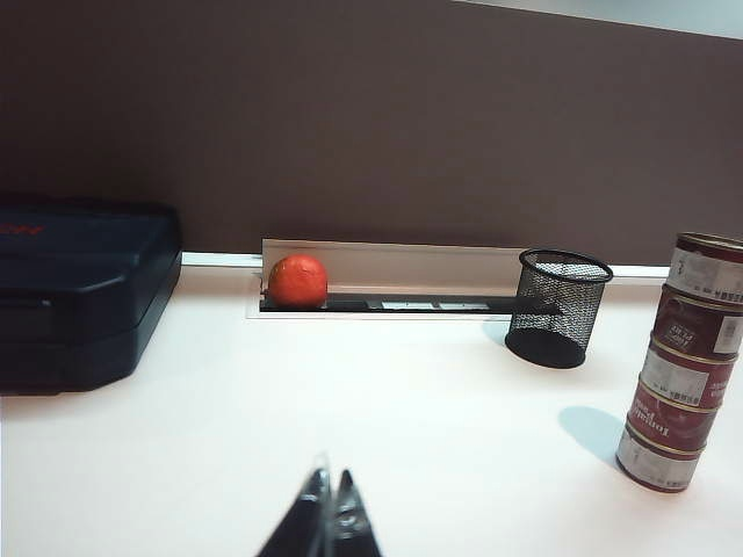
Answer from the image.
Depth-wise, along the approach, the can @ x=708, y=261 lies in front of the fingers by 231 mm.
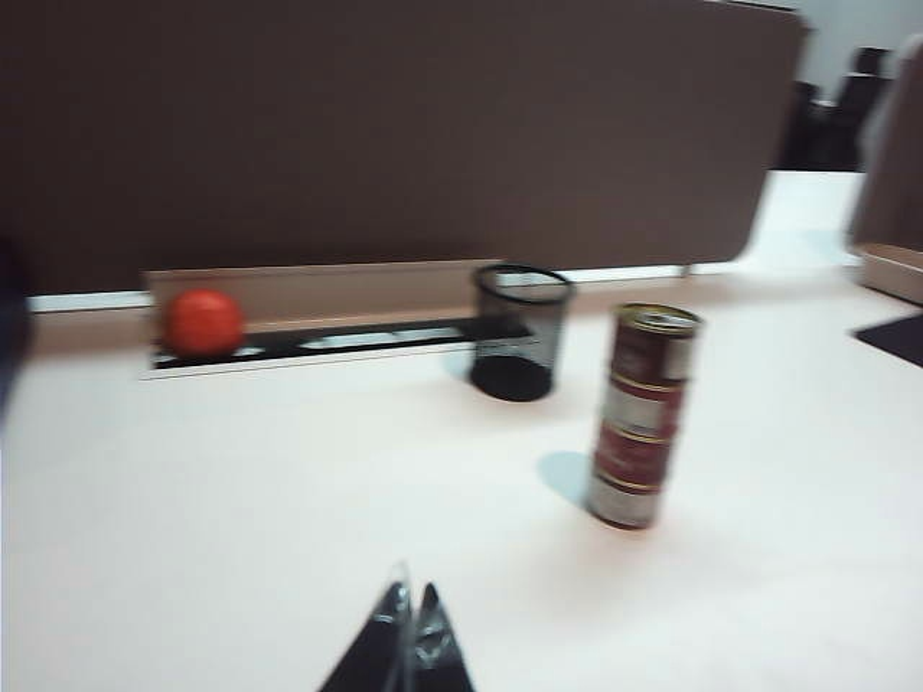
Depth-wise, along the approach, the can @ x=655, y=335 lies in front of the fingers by 275 mm.
